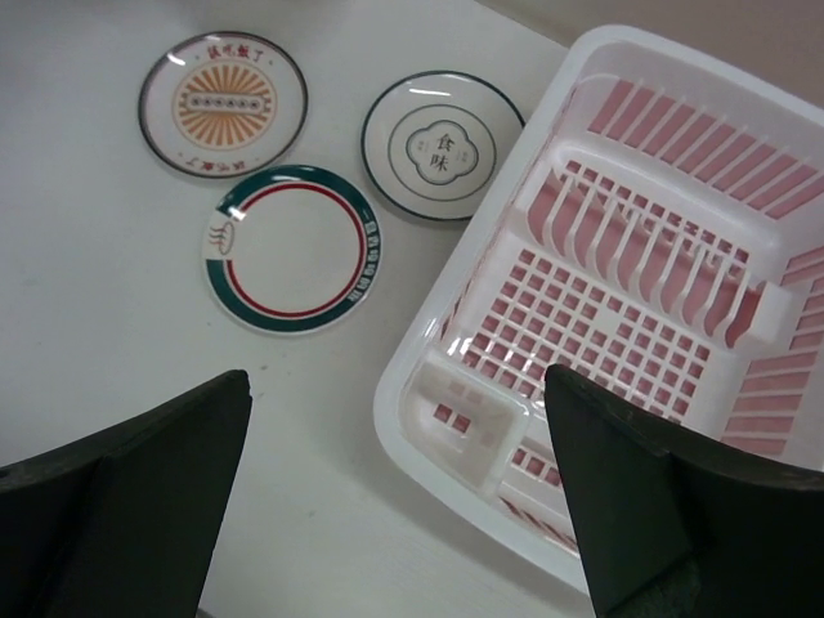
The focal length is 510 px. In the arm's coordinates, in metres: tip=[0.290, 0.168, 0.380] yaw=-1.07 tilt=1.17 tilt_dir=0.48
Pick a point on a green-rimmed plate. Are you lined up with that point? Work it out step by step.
Green-rimmed plate: at (292, 234)
Spot straight below the gripper: (394, 429)
Gap right in the image: about -0.103 m
Gap up in the image: about 0.203 m
Image right, in the arm's axes = (cos(yaw), sin(yaw)) = (cos(-1.07), sin(-1.07)) = (0.480, -0.877)
Image up, in the arm's axes = (-sin(yaw), cos(yaw)) = (0.877, 0.480)
Move = gap right * image right + gap up * image up = -0.103 * (0.480, -0.877) + 0.203 * (0.877, 0.480) = (0.129, 0.188) m
New position = tip + move = (0.290, 0.168) + (0.129, 0.188) = (0.419, 0.356) m
Distance to move = sqrt(0.129^2 + 0.188^2) = 0.228 m
Lined up (within 0.02 m)? 0.228 >= 0.02, so no
